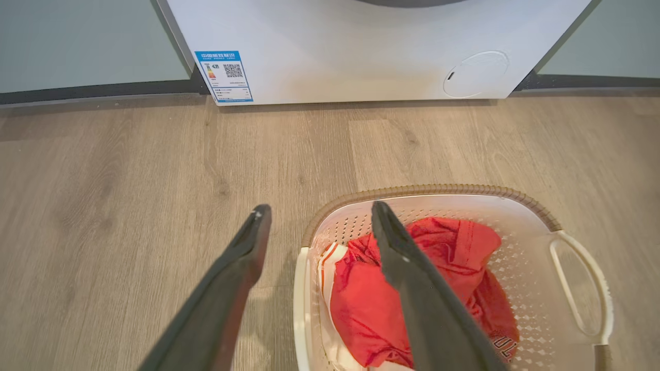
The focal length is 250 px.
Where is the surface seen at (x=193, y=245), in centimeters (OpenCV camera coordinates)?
(-21.8, 10.7, 40.4)

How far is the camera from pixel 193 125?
0.506m

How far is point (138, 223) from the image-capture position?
0.416 metres

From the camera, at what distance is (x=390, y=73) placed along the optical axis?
442 mm

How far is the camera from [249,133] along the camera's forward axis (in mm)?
500

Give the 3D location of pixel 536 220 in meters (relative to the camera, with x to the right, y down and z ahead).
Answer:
(0.238, 0.048, 0.282)

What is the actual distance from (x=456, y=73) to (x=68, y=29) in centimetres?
61.0

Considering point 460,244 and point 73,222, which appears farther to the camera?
point 73,222

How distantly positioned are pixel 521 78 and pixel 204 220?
2.108ft

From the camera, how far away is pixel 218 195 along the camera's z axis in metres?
0.442

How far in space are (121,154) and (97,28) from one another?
0.226m

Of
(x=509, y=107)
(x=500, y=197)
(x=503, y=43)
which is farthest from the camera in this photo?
(x=509, y=107)

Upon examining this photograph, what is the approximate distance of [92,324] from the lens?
348mm

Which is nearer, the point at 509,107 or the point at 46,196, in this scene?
the point at 46,196

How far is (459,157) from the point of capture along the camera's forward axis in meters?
0.493

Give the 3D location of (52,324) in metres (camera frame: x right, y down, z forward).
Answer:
(-0.406, 0.216, 0.345)

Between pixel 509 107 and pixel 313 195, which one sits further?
pixel 509 107

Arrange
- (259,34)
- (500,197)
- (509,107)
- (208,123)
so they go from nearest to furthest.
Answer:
(500,197) < (259,34) < (208,123) < (509,107)

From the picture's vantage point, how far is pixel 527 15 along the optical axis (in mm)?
356

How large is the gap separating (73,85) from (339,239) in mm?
533

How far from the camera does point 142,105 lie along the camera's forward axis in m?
0.525

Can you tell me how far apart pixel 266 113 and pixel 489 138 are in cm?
46.5

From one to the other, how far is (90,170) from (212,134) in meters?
0.232
